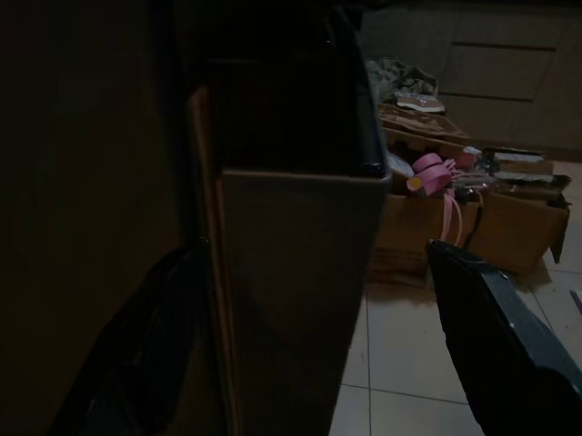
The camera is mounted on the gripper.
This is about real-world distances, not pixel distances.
* **pixel (462,151)–pixel (451,238) distance:** 26.2 cm
* **pixel (366,383) observed depth:** 88.6 cm
* **dist pixel (272,186) to pixel (516,352):** 6.6 cm
* **pixel (502,287) vs pixel (462,151) nearer camera:** pixel (502,287)
* **pixel (451,238) depth beyond pixel (272,186):** 87.5 cm
